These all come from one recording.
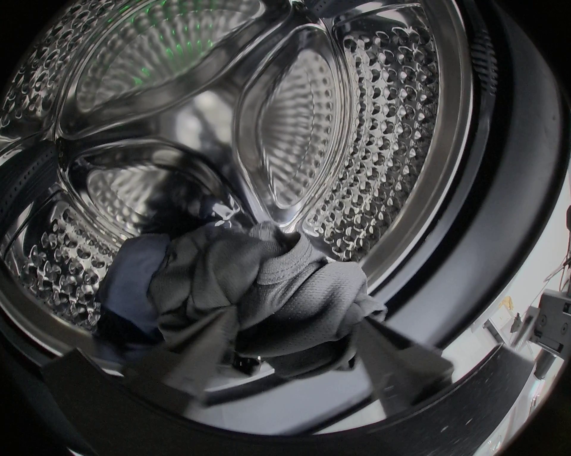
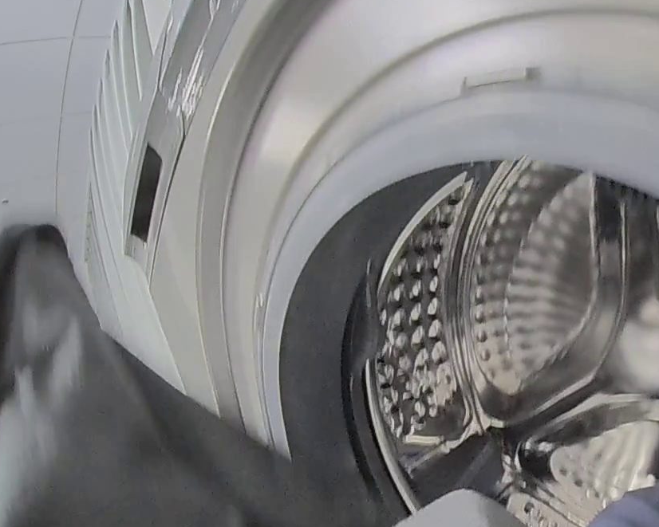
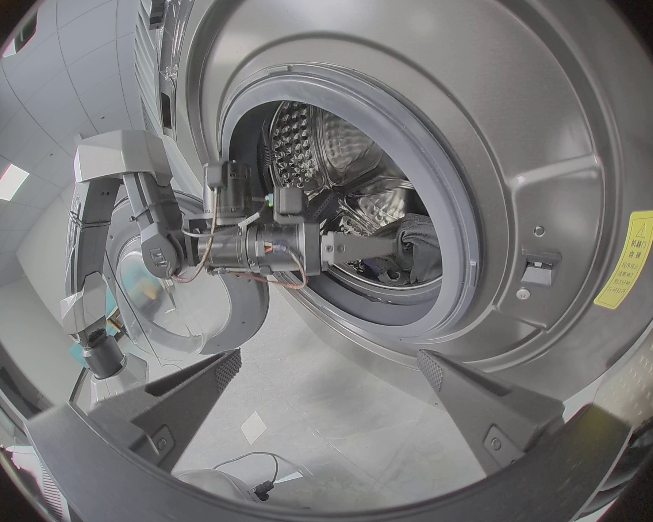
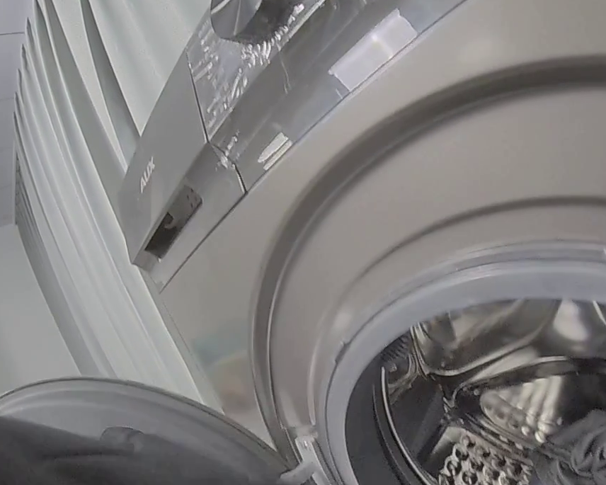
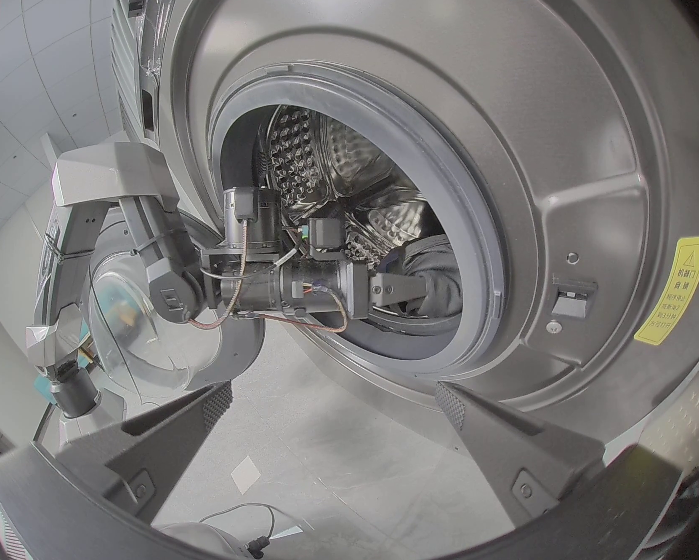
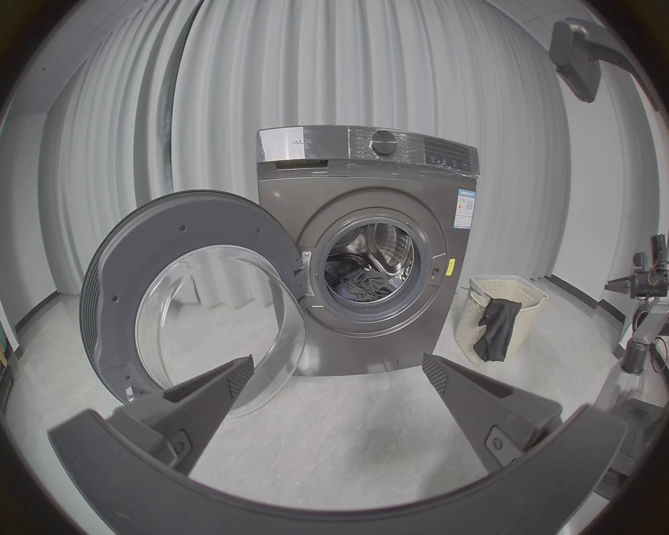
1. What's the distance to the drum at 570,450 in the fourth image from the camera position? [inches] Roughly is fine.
12
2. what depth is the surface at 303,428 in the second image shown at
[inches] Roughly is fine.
10
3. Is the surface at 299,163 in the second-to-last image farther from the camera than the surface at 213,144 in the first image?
yes
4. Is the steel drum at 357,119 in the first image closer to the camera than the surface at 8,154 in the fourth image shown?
yes
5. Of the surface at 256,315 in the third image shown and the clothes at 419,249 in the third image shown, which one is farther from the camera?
surface at 256,315 in the third image shown
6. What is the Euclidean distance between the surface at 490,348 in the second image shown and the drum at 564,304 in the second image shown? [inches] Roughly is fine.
5
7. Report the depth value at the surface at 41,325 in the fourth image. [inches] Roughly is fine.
134
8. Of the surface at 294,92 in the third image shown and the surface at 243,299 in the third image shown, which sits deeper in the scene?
surface at 243,299 in the third image shown
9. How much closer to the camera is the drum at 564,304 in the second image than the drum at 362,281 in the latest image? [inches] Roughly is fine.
12
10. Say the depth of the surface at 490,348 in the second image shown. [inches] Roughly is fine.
19
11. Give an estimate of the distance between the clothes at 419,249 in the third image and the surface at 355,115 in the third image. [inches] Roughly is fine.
10
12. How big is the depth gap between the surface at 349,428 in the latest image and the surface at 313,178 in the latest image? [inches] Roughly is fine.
3
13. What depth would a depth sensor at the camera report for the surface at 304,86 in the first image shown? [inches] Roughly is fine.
8
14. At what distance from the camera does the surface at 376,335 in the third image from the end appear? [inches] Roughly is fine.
8
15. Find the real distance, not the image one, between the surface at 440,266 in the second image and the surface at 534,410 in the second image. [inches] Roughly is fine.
8
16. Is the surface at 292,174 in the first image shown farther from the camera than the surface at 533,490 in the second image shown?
no
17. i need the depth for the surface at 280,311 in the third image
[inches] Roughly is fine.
36
